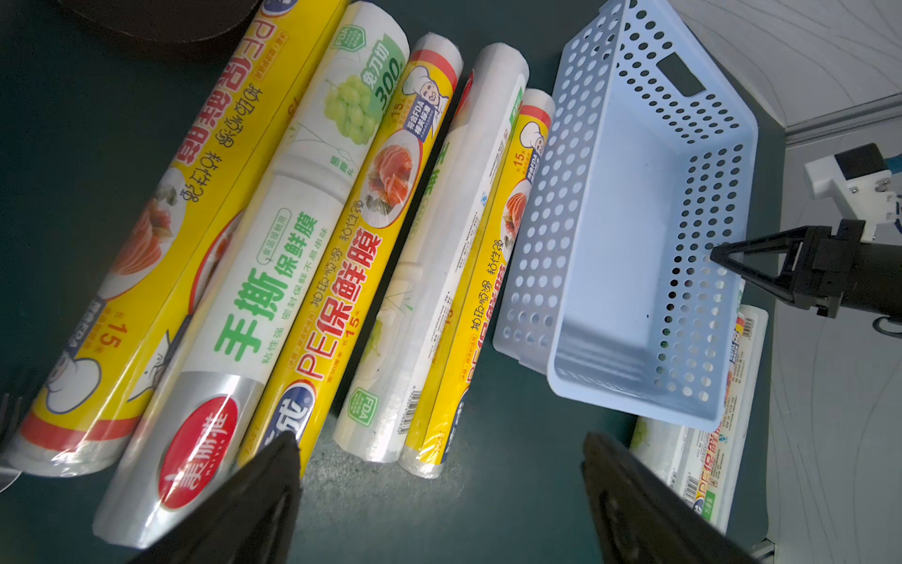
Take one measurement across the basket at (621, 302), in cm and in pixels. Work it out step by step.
True size ≈ 34.1 cm
Opposite edges: (601, 406), (686, 27)
Size in the image = √((686 - 601)² + (406 - 27)²) = 388 px
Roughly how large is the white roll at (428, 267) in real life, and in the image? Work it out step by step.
True size ≈ 29.9 cm
Opposite edges: (361, 457), (507, 45)
Size in the image = √((507 - 361)² + (457 - 45)²) = 437 px
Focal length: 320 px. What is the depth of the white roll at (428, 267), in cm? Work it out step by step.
Distance = focal length × true size / size in the image = 320 × 29.9 / 437 = 21.9 cm
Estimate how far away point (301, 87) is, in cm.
19.0
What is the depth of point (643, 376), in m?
0.39
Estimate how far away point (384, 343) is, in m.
0.21
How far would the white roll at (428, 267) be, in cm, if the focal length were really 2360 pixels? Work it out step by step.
Distance = focal length × true size / size in the image = 2360 × 29.9 / 437 = 161.5 cm
